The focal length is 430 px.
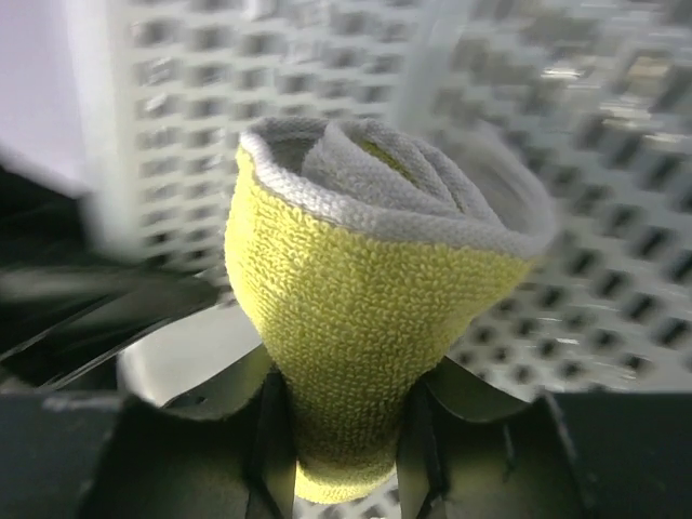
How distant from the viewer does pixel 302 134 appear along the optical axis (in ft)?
0.301

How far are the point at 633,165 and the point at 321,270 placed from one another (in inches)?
3.65

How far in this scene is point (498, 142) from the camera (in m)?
0.129

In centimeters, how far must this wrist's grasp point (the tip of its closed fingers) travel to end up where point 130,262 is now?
8.2

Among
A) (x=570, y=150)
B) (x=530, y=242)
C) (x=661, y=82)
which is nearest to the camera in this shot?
(x=530, y=242)

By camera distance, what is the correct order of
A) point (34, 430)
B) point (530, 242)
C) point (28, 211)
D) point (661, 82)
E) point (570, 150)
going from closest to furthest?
point (34, 430), point (530, 242), point (661, 82), point (570, 150), point (28, 211)

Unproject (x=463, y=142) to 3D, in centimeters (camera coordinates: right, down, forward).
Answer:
(3.6, -3.8, 13.3)

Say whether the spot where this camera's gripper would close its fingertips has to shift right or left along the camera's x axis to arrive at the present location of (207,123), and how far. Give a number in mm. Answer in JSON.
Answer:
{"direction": "left", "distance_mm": 41}

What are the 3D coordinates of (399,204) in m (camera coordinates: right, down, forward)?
(0.009, -0.011, 0.082)

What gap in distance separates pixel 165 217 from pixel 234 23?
2.69 inches

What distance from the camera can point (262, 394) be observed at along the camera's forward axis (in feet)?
0.255

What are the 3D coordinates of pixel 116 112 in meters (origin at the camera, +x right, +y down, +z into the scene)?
(-0.065, -0.042, 0.117)

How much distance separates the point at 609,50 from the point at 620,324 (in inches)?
3.03

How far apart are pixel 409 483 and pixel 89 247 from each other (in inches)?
5.54

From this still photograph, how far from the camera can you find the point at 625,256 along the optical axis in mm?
119

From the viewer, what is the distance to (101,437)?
3.2cm

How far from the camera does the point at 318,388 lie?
9.1 centimetres

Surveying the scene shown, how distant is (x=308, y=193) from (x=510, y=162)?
0.258 ft

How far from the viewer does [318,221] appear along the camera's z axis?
0.231 ft

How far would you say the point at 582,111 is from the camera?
0.385ft

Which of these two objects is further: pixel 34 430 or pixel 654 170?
pixel 654 170

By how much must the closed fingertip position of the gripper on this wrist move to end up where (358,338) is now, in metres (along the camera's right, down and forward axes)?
(0.003, -0.005, -0.069)

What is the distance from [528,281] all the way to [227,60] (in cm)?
11.7

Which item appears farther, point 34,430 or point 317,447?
point 317,447

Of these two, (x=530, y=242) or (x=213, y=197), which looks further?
(x=213, y=197)

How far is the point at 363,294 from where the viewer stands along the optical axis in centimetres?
7.4

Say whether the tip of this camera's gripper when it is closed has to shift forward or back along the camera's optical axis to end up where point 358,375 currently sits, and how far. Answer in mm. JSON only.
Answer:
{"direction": "back", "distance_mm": 63}
